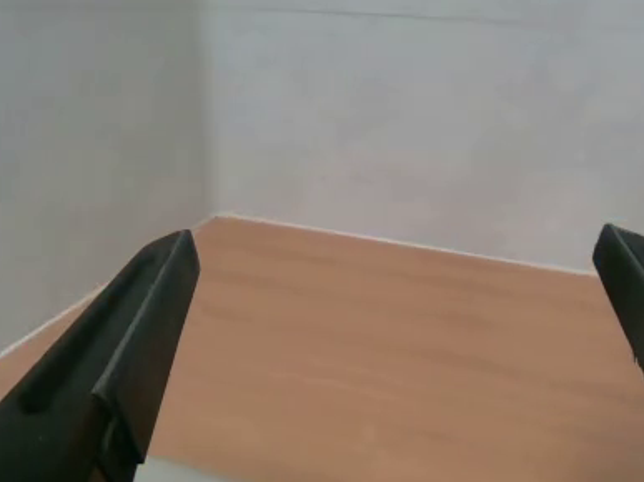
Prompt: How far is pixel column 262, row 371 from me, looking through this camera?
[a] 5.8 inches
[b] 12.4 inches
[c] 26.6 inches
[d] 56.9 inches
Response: c

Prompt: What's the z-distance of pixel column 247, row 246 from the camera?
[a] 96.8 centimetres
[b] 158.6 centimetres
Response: a

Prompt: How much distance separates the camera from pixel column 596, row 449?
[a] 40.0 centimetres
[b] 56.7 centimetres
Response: b

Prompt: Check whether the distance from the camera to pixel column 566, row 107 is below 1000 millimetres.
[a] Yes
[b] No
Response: a

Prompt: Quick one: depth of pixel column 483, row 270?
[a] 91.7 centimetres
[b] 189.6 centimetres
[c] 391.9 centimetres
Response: a

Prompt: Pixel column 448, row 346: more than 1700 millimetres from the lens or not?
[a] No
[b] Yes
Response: a

